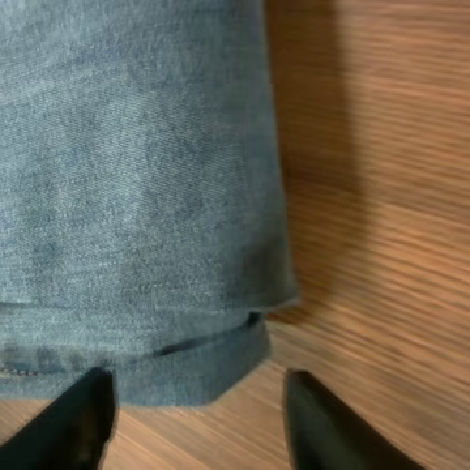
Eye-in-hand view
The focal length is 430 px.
### How far to the side of the end effector does the jeans @ (37, 236) lie? I need it in m. Roughly is fine.
0.06 m to the left.

### How far forward, along the gripper's axis, is the jeans @ (37, 236) from the tips of the jaws? I need it in m. Roughly is fine.
Approx. 0.06 m.

